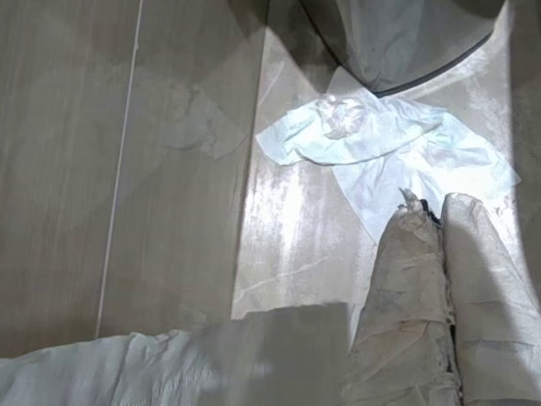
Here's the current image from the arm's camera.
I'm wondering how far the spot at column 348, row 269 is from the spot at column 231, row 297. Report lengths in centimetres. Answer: 12.6 cm
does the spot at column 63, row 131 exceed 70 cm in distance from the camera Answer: no
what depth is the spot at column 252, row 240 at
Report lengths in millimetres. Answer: 646 mm
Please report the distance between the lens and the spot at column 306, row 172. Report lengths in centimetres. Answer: 64.6 cm
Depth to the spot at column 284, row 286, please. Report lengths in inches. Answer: 24.9 in
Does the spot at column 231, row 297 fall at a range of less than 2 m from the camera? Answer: yes
